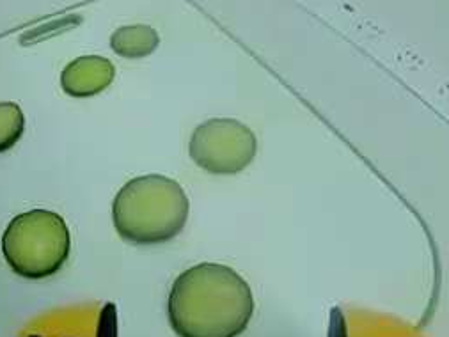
How wide should I open the fingers to get around the round cucumber slice at (149,206)?
A) 32 millimetres
B) 54 millimetres
A

how far is the cutting board at (320,235) from the white power strip at (423,73) in real life
A) 170 millimetres
B) 101 millimetres
C) 286 millimetres
A

Estimate how far from the lens the cutting board at (320,235) is.
A) 26 millimetres
B) 48 millimetres
C) 89 millimetres
D) 163 millimetres
D

Identify the one closer to the camera: the white power strip at (423,73) or the round cucumber slice at (149,206).
A) the white power strip
B) the round cucumber slice
B

